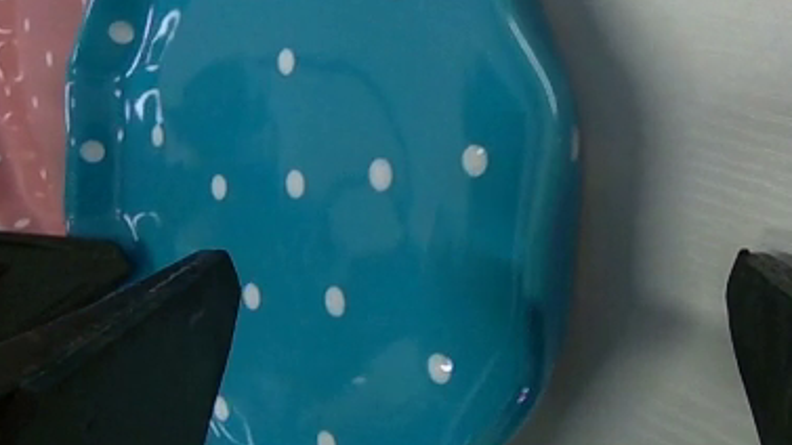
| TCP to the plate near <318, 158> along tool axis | 5.7 centimetres |
